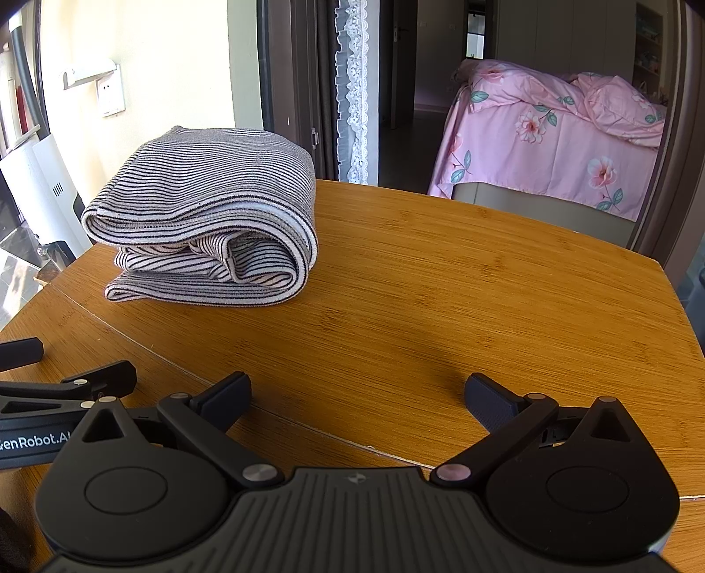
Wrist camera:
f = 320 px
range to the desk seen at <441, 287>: 8.4 in
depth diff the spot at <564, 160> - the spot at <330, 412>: 28.8 in
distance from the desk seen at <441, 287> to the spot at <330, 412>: 4.5 in
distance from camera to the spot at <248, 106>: 18.7 in
